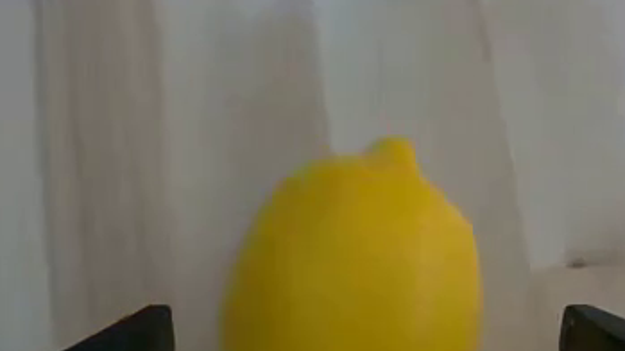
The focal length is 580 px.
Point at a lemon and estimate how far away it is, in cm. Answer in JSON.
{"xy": [353, 314], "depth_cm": 9.8}
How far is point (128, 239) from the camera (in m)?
0.150
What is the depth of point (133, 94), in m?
0.157
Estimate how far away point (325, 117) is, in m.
0.156
